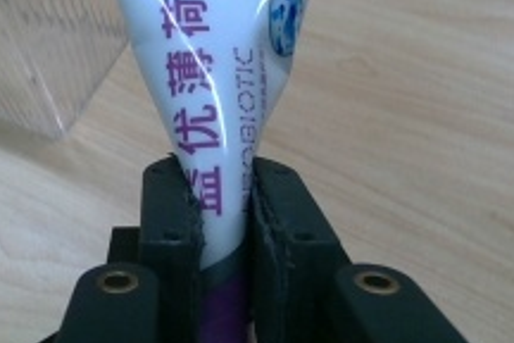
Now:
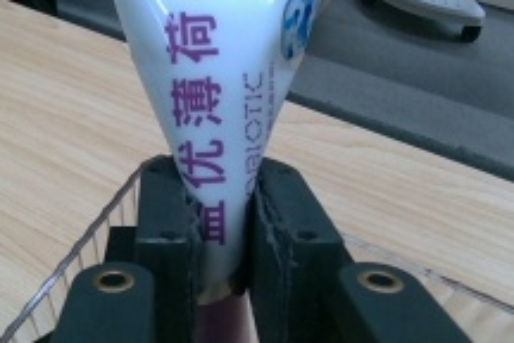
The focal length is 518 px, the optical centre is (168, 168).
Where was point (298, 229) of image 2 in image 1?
on the gripper
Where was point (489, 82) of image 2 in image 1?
out of view
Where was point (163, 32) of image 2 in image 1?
moved
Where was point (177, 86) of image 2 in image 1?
moved
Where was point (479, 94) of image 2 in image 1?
out of view
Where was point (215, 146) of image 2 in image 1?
moved
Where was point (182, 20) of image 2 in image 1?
moved
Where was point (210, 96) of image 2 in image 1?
moved
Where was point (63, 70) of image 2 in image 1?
out of view
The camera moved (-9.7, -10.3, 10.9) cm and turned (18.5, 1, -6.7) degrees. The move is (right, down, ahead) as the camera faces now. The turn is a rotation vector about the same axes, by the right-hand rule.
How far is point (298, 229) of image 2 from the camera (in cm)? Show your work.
Match in image 1: it moves with the camera, so can't triangulate
Depth ≈ 7.9 cm
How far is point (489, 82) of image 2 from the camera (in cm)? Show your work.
Match in image 1: out of view, so can't triangulate
Depth ≈ 143.1 cm
